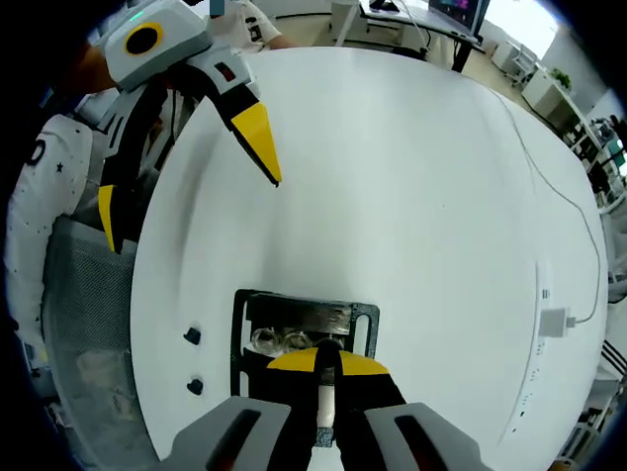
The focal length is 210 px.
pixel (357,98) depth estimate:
25.7 centimeters
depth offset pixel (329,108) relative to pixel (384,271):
6.4 centimeters
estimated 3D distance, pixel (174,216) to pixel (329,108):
24.9 centimeters
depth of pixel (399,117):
24.2 centimeters
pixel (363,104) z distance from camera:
25.2 centimeters
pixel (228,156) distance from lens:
24.1 centimeters
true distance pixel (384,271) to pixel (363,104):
23.1 centimeters
